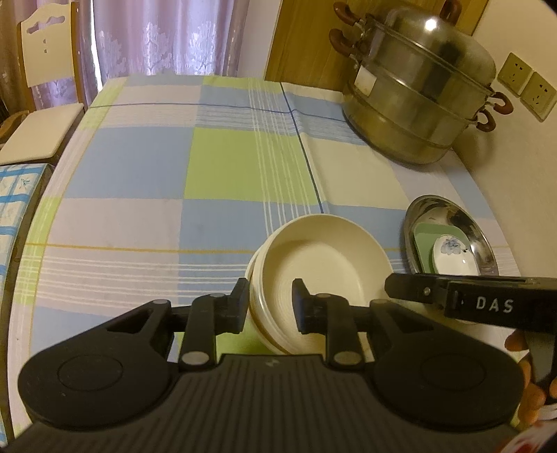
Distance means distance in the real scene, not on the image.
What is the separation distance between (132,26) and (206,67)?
1.655 ft

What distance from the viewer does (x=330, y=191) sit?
1.213 ft

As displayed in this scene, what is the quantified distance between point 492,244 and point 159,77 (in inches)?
31.21

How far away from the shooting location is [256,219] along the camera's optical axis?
0.32m

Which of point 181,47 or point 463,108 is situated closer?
point 463,108

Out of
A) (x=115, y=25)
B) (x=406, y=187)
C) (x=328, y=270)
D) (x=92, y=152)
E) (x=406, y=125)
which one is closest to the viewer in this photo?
(x=328, y=270)

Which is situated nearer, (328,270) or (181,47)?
(328,270)

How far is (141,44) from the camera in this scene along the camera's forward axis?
3.344ft

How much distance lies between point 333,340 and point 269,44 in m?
0.58

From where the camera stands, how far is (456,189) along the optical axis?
0.46 metres

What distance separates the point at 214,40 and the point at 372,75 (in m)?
1.13

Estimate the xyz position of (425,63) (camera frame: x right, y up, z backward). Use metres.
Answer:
(0.233, 0.240, -0.292)

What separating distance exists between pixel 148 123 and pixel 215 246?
25.4cm

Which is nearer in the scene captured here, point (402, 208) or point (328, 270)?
point (328, 270)

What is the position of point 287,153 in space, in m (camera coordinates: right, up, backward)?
(0.023, 0.105, -0.397)

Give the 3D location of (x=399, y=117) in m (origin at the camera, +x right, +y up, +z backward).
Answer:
(0.213, 0.174, -0.376)

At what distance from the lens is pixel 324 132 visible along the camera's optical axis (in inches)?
17.91

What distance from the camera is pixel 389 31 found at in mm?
294

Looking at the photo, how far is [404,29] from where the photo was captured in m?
0.28

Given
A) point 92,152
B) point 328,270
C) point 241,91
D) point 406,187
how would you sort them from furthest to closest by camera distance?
point 241,91
point 406,187
point 92,152
point 328,270

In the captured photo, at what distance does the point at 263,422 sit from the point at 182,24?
1502mm

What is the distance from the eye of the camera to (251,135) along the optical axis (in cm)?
40.6

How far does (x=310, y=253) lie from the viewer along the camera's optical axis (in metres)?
0.21
